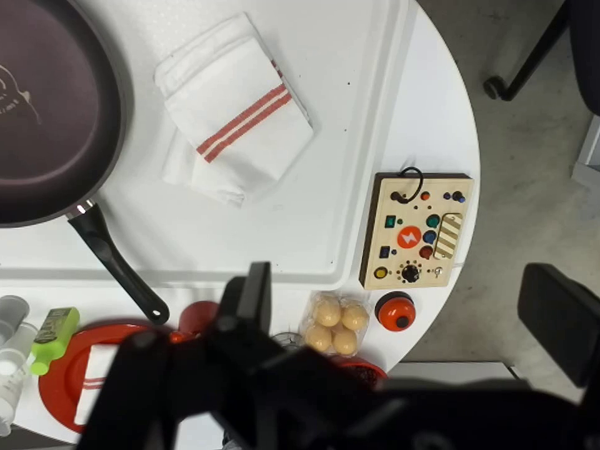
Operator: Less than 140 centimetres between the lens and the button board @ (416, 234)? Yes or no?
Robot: yes
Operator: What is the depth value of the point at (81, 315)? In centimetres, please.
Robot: Looks like 70.1 centimetres.
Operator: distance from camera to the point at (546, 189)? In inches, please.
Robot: Roughly 66.6 inches from the viewpoint.
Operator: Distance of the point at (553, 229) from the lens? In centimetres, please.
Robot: It's roughly 178.0 centimetres from the lens.
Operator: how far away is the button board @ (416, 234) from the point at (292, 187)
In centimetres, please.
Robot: That's roughly 21.1 centimetres.
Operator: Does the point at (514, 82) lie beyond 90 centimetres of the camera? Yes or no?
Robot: yes
